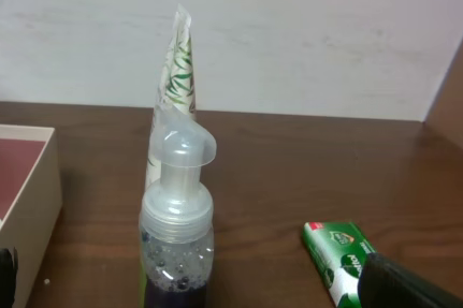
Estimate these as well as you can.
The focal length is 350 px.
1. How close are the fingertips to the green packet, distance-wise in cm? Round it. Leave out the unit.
27
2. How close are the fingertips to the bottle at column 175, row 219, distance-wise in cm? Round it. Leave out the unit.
9
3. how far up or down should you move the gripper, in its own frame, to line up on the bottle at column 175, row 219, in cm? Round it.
down by 4
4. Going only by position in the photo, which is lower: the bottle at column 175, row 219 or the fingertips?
the fingertips
